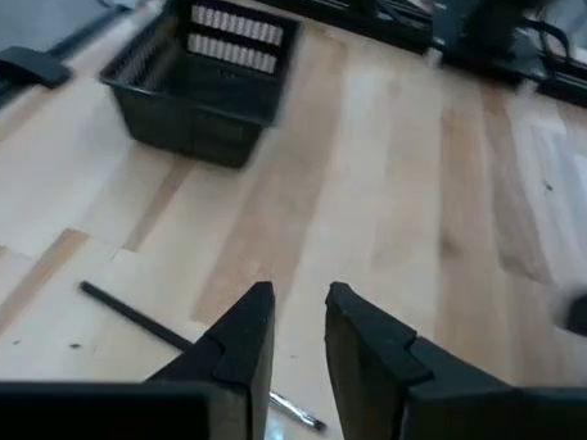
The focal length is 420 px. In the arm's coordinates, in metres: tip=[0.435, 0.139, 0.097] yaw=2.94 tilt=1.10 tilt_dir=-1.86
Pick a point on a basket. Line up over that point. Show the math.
Basket: pixel (194, 77)
Where the gripper would land: (240, 426)
Gap right in the picture ≈ -0.052 m
Gap up in the picture ≈ 0.277 m
Picture right, in the arm's axes = (cos(yaw), sin(yaw)) = (cos(2.94), sin(2.94)) = (-0.980, 0.200)
Picture up, in the arm's axes = (-sin(yaw), cos(yaw)) = (-0.200, -0.980)
Move = gap right × picture right + gap up × picture up = -0.052 × (-0.980, 0.200) + 0.277 × (-0.200, -0.980) = (-0.004, -0.282) m
Target = tip + move = (0.435, 0.139) + (-0.004, -0.282) = (0.431, -0.143) m
Length of the move = √((-0.004)² + (-0.282)²) = 0.282 m
Already lined up (within 0.02 m)? 0.282 ≥ 0.02, so no
